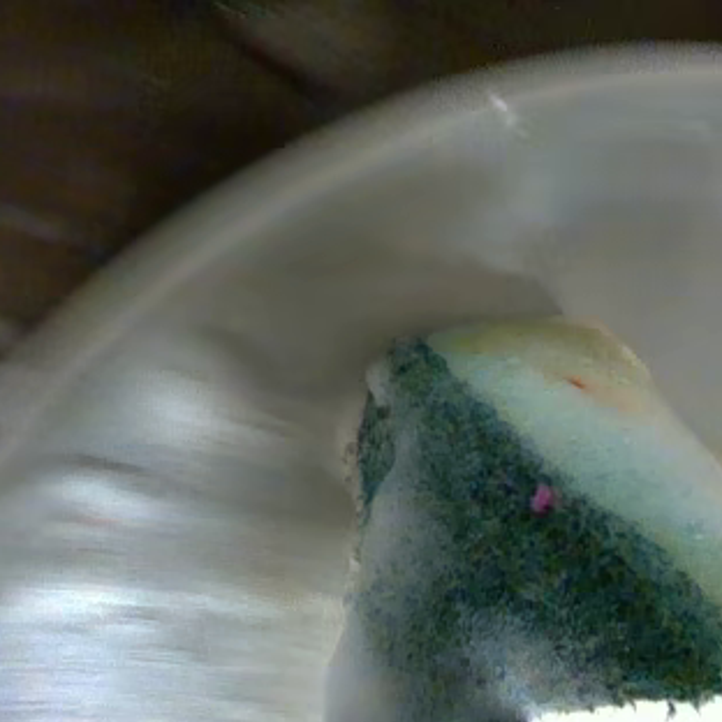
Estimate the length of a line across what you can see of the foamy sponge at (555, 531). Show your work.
Real span: about 4.4 cm
Edge pixels: (531, 322), (575, 706)
Span in the image = sqrt((575 - 531)^2 + (706 - 322)^2) = 387 px
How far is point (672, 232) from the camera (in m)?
0.096
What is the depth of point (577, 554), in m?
0.078
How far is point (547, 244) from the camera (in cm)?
9.1
